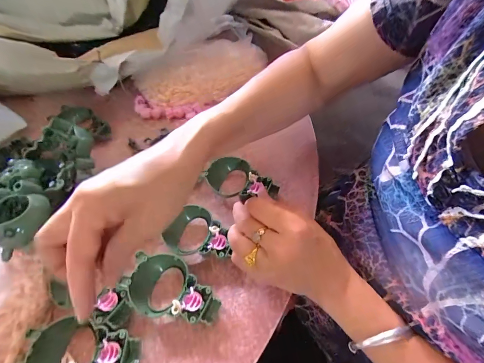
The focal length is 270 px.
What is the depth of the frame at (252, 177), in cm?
35.9
